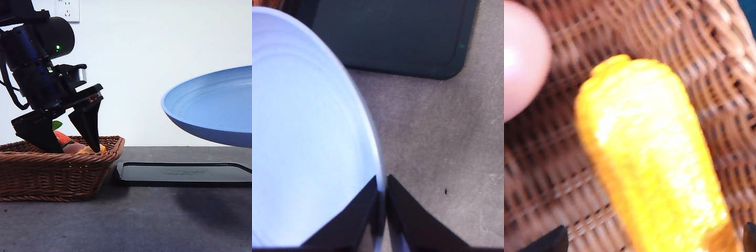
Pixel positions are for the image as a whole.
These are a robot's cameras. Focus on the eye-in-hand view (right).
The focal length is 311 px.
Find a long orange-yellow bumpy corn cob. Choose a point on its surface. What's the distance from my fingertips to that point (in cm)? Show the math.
Where the fingertips would meet: at (659, 232), depth ≈ 12.3 cm
Long orange-yellow bumpy corn cob: at (662, 206), depth ≈ 11.7 cm
Forward = object depth - fingertip depth = 11.7 - 12.3 = -0.6 cm
Right of the fingertips ≈ 0.1 cm
Down from the fingertips ≈ -1.1 cm
Total distance = sqrt(forward^2 + right^2 + down^2) = sqrt((-0.6)^2 + 0.1^2 + (-1.1)^2) = 1.3 cm
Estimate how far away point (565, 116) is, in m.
0.152
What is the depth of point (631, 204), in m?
0.120
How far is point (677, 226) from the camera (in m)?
0.118
